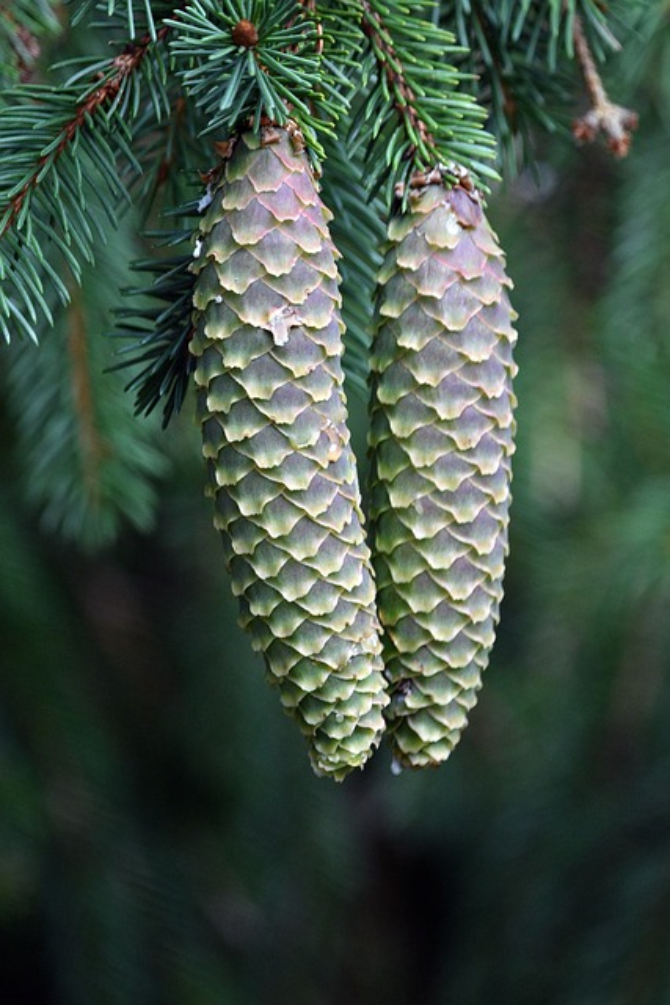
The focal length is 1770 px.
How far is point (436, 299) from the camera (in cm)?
33.7
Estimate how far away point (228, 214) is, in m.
0.324
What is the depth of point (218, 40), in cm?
32.2
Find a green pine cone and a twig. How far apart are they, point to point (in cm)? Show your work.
Green pine cone: pixel (286, 448), depth ≈ 32.5 cm
Twig: pixel (600, 104), depth ≈ 39.7 cm
Gap across the image ≈ 10.5 cm
Depth gap = 39.7 − 32.5 = 7.2 cm
Distance = √(gap across the image² + depth gap²) = √(10.5² + 7.2²) = 12.7 cm
